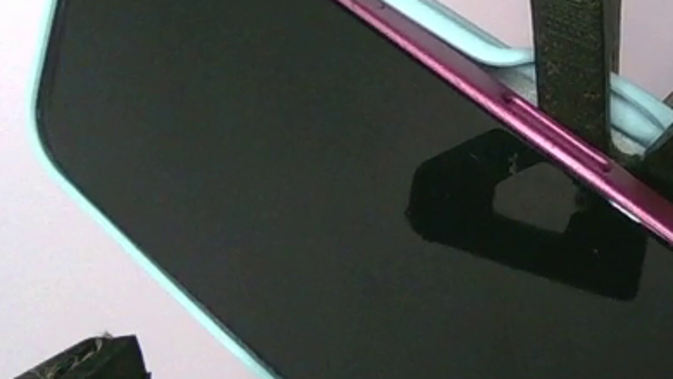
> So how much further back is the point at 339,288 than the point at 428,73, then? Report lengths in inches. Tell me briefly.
0.8 in more distance.
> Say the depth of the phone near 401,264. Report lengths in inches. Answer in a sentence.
I'd estimate 4.5 in.
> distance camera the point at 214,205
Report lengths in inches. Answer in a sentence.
It's about 5.0 in away.
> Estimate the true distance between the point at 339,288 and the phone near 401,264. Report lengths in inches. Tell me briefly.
Close to 0.5 in.
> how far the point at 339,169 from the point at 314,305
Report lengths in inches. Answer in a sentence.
It's about 1.0 in.
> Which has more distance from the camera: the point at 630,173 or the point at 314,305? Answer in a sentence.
My answer is the point at 314,305.
